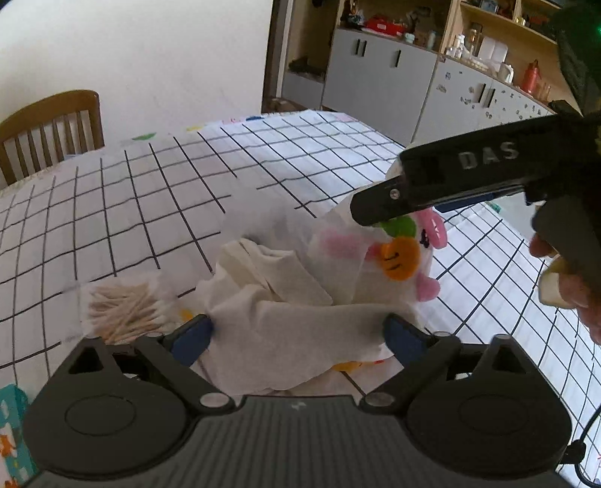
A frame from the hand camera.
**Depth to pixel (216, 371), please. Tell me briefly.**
15.5 centimetres from the camera.

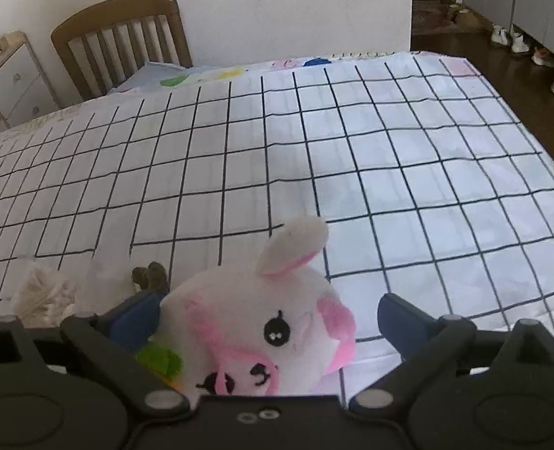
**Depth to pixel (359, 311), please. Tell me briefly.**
21.9 centimetres from the camera.

